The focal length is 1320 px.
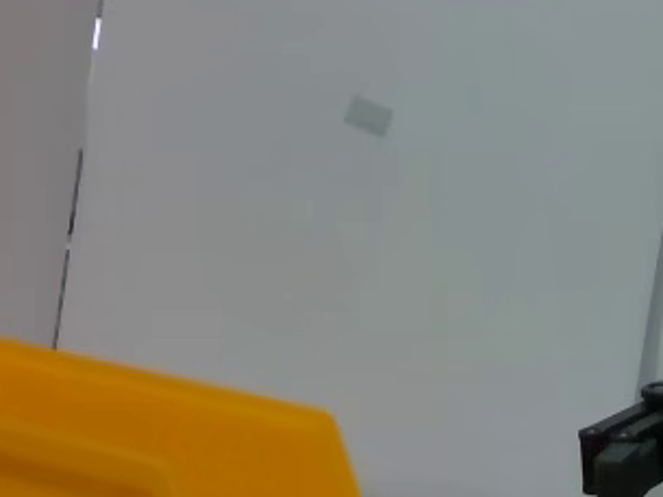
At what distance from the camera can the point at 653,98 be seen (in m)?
0.843

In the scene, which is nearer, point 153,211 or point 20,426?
point 20,426

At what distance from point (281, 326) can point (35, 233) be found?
17.4 centimetres

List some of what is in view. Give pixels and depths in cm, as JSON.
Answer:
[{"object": "grey wall", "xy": [390, 59], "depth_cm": 88.4}]

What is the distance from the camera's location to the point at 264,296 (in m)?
0.913

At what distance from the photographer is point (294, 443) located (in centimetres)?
57.5

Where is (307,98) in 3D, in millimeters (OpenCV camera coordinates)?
(-16, -102, 899)

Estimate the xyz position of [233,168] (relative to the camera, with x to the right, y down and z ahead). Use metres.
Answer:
(-0.067, -0.055, 0.914)

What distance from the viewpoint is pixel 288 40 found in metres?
0.900

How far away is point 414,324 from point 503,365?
6.6 centimetres

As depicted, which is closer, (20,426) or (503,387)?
(20,426)

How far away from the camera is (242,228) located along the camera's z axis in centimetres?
91.4

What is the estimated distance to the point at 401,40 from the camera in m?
0.881

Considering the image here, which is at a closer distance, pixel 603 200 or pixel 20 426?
pixel 20 426

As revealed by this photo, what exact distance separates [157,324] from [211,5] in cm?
22.4

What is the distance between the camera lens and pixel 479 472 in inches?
34.58

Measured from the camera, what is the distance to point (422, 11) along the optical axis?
2.877ft
